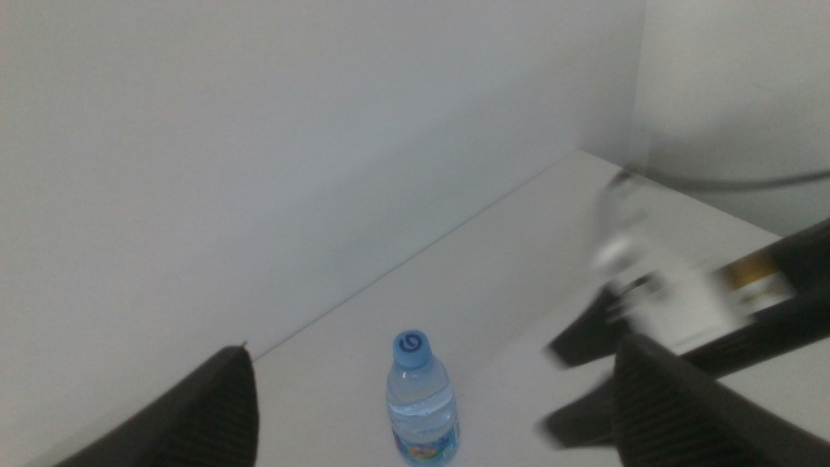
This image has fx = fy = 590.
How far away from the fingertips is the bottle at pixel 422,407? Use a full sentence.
Right now, the bottle at pixel 422,407 is 0.410 m from the gripper tips.
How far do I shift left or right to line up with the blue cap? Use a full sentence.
For the fingers to line up with the blue cap, the hand should shift 0.008 m to the left.
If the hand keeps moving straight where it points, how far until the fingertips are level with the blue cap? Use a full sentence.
Looking down the gripper's axis, the fingertips are behind the blue cap by 0.331 m.
